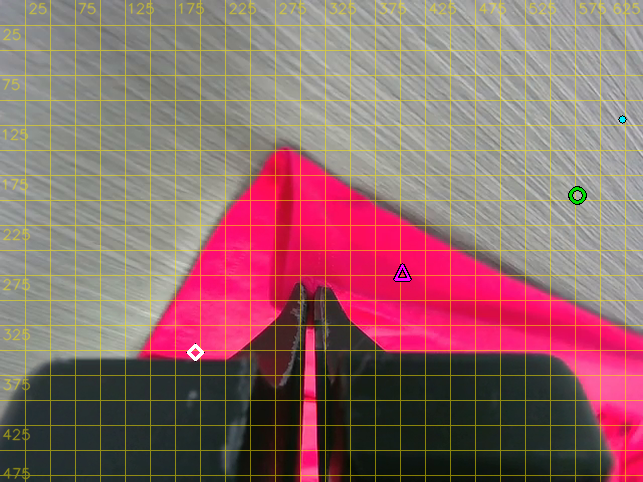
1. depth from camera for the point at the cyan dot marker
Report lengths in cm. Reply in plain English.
I'd say 25.4 cm.
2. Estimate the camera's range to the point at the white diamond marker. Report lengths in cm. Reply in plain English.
Close to 23.9 cm.
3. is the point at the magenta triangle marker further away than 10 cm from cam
Yep
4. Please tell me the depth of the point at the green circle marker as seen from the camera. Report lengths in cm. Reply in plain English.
27.1 cm.
